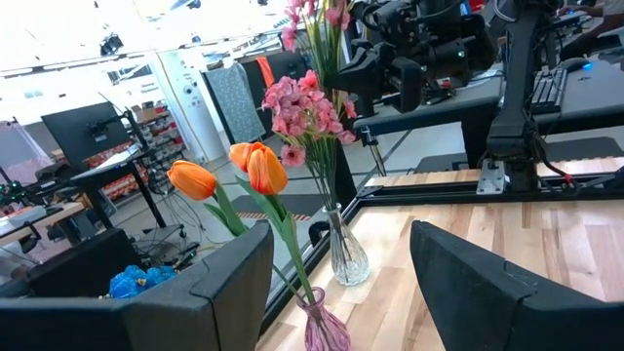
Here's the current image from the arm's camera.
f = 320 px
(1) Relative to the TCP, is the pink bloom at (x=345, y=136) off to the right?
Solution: yes
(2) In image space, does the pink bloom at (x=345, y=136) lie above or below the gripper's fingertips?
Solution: above
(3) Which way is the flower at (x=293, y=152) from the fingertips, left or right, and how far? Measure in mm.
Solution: left 39
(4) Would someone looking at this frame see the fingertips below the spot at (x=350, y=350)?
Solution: no
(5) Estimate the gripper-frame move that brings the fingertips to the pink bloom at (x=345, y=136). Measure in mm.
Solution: right 30, then down 37, then forward 320
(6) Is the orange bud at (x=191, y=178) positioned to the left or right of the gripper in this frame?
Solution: left
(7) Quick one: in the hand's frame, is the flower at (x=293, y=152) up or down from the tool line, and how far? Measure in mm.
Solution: down 55
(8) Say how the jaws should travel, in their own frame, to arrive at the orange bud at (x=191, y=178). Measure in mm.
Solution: left 127, then down 47, then forward 182
